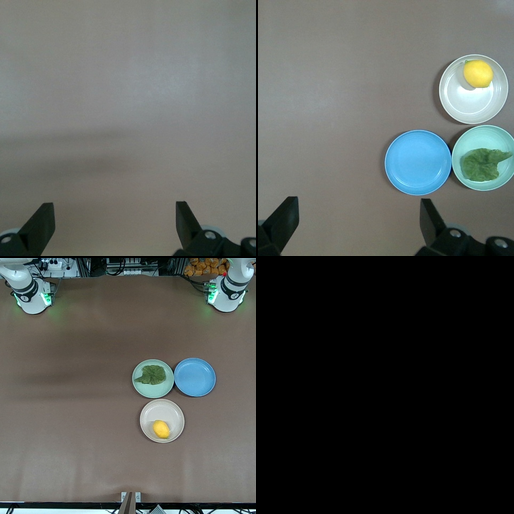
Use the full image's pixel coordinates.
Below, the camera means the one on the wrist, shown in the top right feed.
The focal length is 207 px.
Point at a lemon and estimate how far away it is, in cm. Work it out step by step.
Pixel: (478, 73)
Opposite edges: (478, 59), (478, 87)
Size in the image = 87 − 59 = 28 px
Physical size ≈ 7.8 cm
Distance = focal length × physical size / size in the image = 207 × 7.8 / 28 = 57.7 cm
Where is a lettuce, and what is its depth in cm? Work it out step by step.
Pixel: (484, 164)
Opposite edges: (486, 148), (486, 181)
Size in the image = 181 − 148 = 33 px
Physical size ≈ 10.0 cm
Distance = focal length × physical size / size in the image = 207 × 10.0 / 33 = 62.7 cm
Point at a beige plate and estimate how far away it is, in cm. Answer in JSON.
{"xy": [469, 105], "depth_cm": 61.0}
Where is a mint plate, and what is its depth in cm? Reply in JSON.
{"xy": [512, 154], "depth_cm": 61.0}
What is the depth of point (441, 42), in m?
0.604
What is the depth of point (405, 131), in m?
0.628
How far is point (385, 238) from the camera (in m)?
0.656
